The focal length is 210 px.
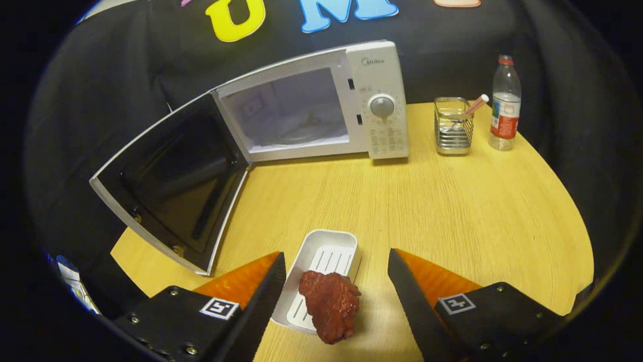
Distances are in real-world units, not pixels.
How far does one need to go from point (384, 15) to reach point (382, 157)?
1.771 ft

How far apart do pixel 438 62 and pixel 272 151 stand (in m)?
0.560

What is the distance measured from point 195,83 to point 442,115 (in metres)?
1.019

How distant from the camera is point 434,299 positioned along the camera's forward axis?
7.5 cm

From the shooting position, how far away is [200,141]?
0.364 metres

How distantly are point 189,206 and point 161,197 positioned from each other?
60mm

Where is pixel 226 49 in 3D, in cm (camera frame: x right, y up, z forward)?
(-41.0, 61.1, 65.7)

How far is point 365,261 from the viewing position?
25.7cm

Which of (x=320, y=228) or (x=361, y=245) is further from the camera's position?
(x=320, y=228)

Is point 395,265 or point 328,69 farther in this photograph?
point 328,69

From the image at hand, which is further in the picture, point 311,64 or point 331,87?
point 331,87

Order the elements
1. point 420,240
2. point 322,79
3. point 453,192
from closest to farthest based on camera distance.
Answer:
point 420,240 < point 453,192 < point 322,79

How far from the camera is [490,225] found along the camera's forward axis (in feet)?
0.738

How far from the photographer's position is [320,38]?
1.868 feet

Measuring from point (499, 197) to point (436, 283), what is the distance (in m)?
0.274

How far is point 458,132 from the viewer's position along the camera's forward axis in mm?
330

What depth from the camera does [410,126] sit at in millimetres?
467

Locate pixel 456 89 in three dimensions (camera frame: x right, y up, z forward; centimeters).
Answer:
(41.3, 32.2, 50.2)

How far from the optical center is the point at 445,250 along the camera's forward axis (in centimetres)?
22.8

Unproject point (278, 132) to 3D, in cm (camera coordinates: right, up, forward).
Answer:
(-10.7, 13.7, 50.6)

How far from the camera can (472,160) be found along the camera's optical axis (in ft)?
1.070

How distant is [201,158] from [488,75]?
2.649 ft

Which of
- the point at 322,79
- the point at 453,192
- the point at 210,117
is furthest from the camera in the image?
the point at 210,117
